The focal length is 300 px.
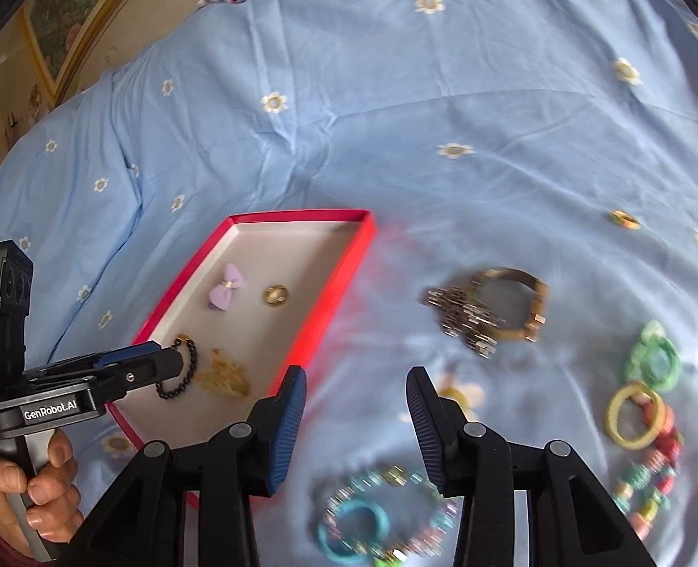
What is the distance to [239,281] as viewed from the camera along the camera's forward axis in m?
0.311

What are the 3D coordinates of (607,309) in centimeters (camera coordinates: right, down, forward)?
(17.8, 1.6, 14.9)

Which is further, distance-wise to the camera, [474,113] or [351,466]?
[474,113]

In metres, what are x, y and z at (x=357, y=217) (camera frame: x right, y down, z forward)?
(0.008, -0.066, 0.293)

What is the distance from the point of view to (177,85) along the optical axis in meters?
0.487

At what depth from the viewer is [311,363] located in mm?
216

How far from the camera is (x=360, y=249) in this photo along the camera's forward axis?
27.1 centimetres

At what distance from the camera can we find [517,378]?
6.14 inches

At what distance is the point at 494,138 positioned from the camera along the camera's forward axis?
1.052 feet

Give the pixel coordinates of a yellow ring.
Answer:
[634,415]

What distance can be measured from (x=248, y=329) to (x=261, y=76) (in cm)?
46.5

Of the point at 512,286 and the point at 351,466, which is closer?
the point at 351,466

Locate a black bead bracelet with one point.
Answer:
(185,366)

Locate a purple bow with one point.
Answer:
[226, 286]

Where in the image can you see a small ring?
(624, 219)

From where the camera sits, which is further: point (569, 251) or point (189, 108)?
point (189, 108)

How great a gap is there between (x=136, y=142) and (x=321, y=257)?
0.754 m

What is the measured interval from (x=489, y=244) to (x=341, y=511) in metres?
0.219

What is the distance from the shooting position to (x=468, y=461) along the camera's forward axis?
0.065m

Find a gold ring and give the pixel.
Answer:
(277,294)

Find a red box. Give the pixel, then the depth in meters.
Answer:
[347,273], 0.256 meters

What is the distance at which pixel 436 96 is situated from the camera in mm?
374

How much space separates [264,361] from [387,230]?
0.165m
